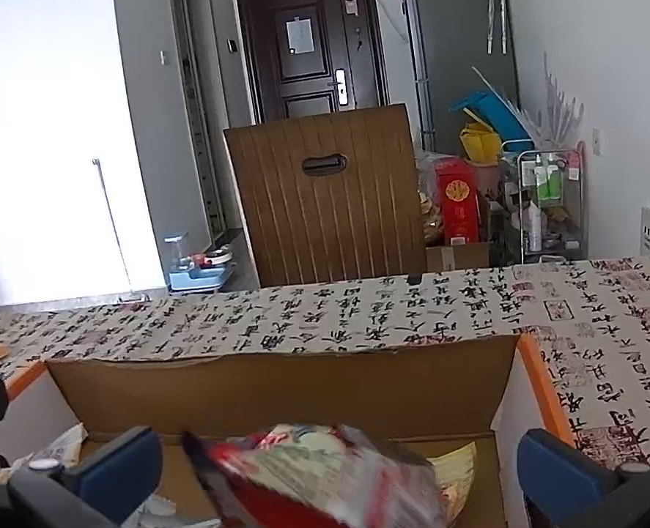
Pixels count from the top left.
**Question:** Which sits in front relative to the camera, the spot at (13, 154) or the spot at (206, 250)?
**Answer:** spot at (13, 154)

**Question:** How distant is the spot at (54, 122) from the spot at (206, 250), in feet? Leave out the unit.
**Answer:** 4.2

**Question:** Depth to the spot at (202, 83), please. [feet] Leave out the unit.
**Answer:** 12.4

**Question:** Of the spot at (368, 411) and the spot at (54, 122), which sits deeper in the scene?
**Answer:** spot at (54, 122)

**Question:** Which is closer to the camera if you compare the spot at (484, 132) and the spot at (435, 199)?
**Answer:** spot at (435, 199)

